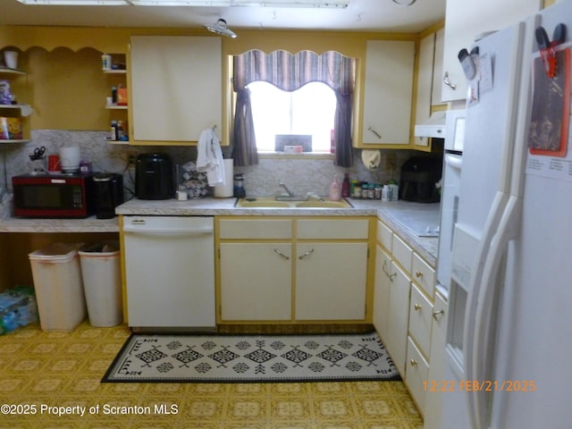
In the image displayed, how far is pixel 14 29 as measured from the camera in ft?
10.5

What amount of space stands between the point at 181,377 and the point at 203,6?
2.10m

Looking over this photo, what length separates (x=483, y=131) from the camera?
122 centimetres

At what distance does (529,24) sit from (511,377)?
761 mm

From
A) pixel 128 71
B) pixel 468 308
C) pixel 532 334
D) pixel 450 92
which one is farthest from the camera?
pixel 128 71

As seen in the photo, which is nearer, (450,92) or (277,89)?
(450,92)

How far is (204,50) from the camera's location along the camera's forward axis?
3.22 meters

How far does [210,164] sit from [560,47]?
8.41 feet

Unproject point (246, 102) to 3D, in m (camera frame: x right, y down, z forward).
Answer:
(-0.30, -0.84, 3.55)

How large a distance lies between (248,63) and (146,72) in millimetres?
728

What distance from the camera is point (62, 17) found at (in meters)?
2.96

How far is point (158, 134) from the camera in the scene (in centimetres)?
331

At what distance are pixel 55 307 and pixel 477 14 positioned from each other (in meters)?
3.07

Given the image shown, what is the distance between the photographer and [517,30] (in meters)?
1.03

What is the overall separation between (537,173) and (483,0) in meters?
0.87

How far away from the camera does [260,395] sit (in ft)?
8.52

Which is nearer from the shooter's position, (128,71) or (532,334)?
(532,334)

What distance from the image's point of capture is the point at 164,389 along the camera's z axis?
2645 millimetres

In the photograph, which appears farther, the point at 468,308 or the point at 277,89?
the point at 277,89

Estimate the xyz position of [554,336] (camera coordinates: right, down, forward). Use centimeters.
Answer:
(51, 23, 90)

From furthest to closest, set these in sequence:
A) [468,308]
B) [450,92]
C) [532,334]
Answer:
[450,92] → [468,308] → [532,334]

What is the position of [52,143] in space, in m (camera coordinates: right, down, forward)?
(-1.78, -0.54, 3.61)

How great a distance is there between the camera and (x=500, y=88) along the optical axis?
113cm
